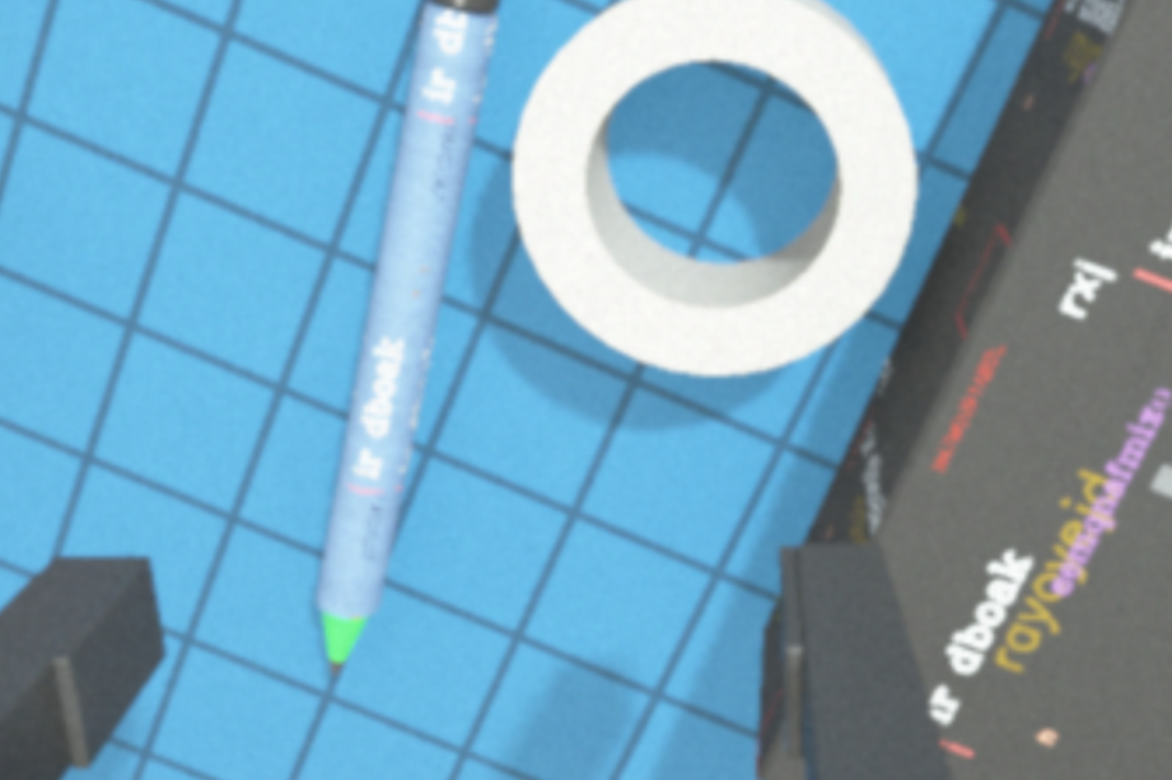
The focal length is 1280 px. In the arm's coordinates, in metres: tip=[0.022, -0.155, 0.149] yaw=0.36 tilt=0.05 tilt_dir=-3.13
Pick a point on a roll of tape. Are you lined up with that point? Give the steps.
Roll of tape: at (680, 288)
Spot straight below the gripper: (571, 371)
Error right in the image ≈ 0.017 m
Error up in the image ≈ 0.017 m
Image right, in the arm's axes = (cos(yaw), sin(yaw)) = (cos(0.36), sin(0.36)) = (0.936, 0.352)
Image up, in the arm's axes = (-sin(yaw), cos(yaw)) = (-0.352, 0.936)
Move = error right × image right + error up × image up = 0.017 × (0.936, 0.352) + 0.017 × (-0.352, 0.936) = (0.010, 0.022) m
Goal = tip + move = (0.022, -0.155) + (0.010, 0.022) = (0.032, -0.133) m
Length of the move = √(0.010² + 0.022²) = 0.024 m
Lined up (within 0.02 m)? 0.024 ≥ 0.02, so no
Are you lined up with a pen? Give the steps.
Pen: at (411, 267)
Spot straight below the gripper: (571, 371)
Error right in the image ≈ -0.020 m
Error up in the image ≈ 0.019 m
Image right, in the arm's axes = (cos(yaw), sin(yaw)) = (cos(0.36), sin(0.36)) = (0.936, 0.352)
Image up, in the arm's axes = (-sin(yaw), cos(yaw)) = (-0.352, 0.936)
Move = error right × image right + error up × image up = -0.020 × (0.936, 0.352) + 0.019 × (-0.352, 0.936) = (-0.025, 0.011) m
Goal = tip + move = (0.022, -0.155) + (-0.025, 0.011) = (-0.003, -0.144) m
Length of the move = √((-0.025)² + 0.011²) = 0.027 m
Lined up (within 0.02 m)? 0.027 ≥ 0.02, so no
